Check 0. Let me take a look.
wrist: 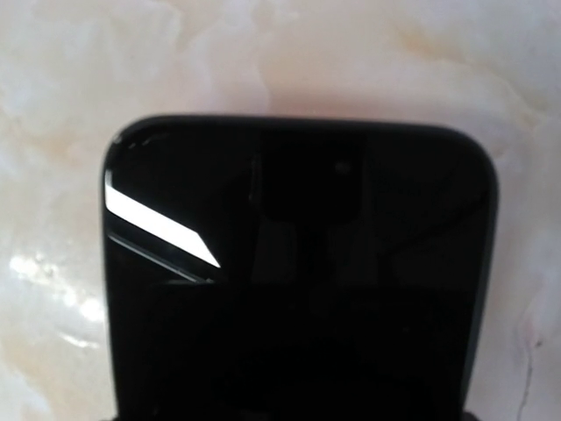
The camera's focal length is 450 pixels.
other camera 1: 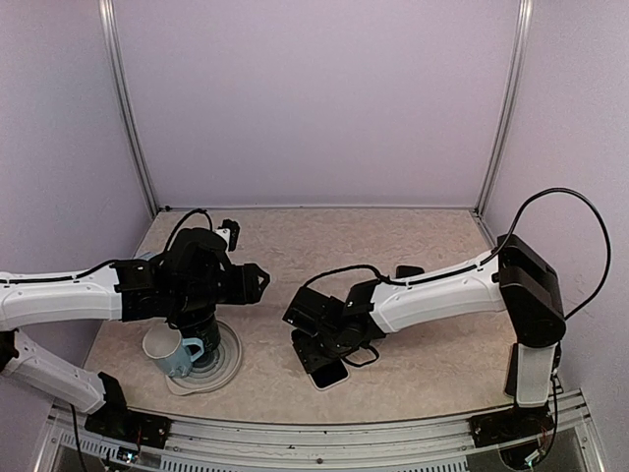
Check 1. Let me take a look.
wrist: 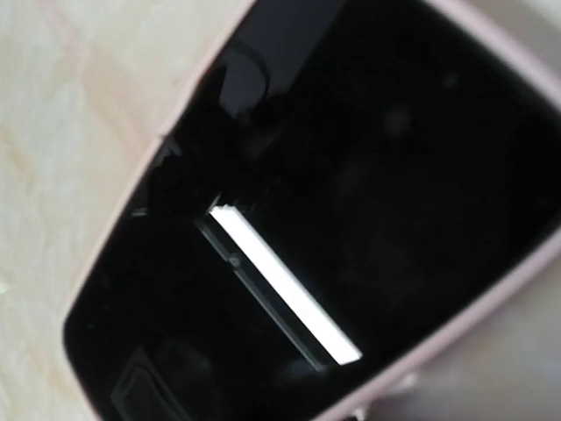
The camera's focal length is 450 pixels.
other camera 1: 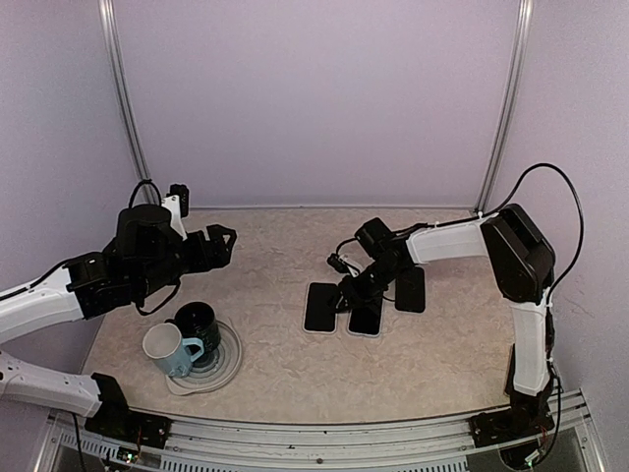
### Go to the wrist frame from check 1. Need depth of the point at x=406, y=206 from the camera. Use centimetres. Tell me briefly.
From where the picture was taken, the point at x=406, y=206 is about 7.6 centimeters away.

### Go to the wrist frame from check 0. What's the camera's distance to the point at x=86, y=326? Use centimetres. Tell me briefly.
Along the camera's viewing axis, the point at x=86, y=326 is 10.9 centimeters out.

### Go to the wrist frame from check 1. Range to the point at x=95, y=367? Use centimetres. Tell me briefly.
From the lens, the point at x=95, y=367 is about 12.7 centimeters away.

